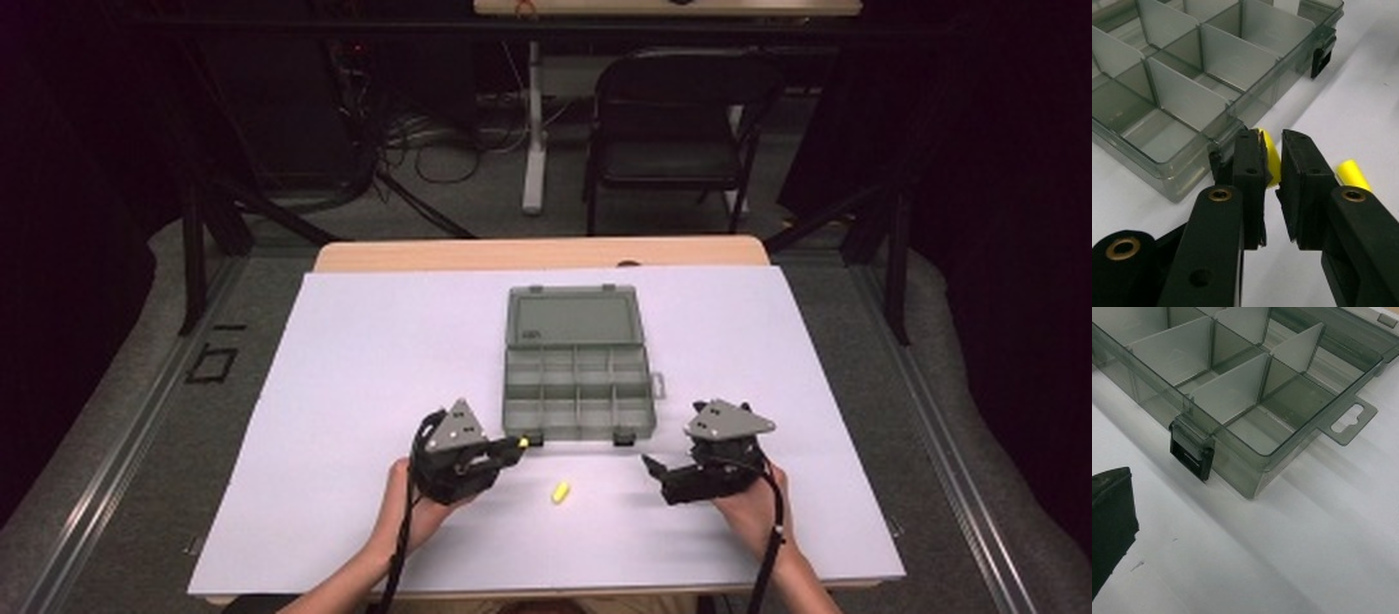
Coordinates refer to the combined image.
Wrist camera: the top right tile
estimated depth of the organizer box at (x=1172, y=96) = 17 centimeters.
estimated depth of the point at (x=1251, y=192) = 8 centimeters.
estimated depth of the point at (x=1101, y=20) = 20 centimeters.
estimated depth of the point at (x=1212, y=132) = 14 centimeters.
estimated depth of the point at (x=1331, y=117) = 20 centimeters.
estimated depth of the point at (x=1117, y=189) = 16 centimeters.
